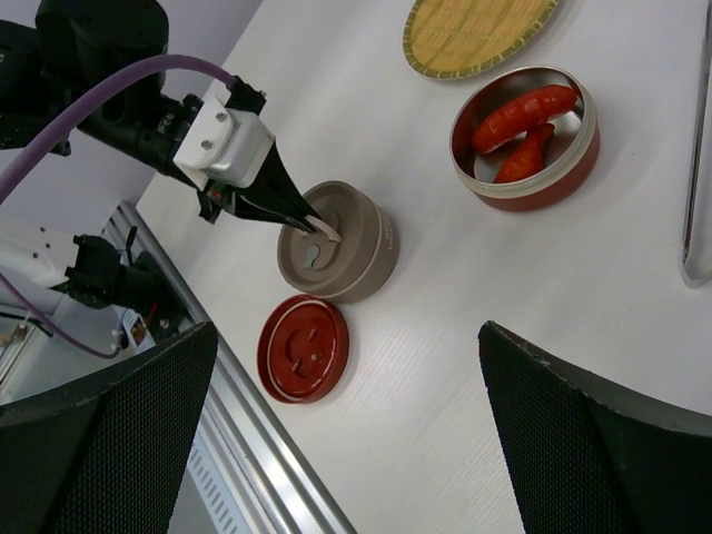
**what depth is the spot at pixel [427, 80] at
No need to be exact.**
It's roughly 49 centimetres from the lens.

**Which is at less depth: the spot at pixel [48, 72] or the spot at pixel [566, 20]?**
It looks like the spot at pixel [48, 72] is nearer.

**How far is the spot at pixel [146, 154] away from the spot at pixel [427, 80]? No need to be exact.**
That's roughly 32 centimetres.

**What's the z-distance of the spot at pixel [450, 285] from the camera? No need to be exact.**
Roughly 40 centimetres.

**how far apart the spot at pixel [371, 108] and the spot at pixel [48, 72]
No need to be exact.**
Somewhere around 34 centimetres.

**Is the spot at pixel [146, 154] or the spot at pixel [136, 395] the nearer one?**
Pretty sure it's the spot at pixel [136, 395].

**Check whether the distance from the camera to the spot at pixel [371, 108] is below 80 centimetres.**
yes

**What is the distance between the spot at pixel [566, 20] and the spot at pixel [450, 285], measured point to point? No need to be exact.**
It's about 28 centimetres.

